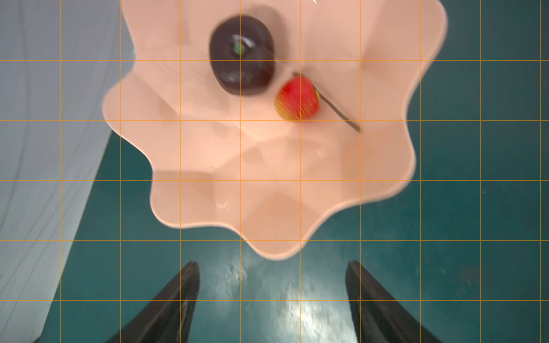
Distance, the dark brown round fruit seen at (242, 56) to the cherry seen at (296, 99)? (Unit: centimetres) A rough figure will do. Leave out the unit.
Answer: 6
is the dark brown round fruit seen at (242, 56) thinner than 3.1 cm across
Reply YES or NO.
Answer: NO
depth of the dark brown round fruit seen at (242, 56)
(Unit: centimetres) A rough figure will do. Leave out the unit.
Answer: 16
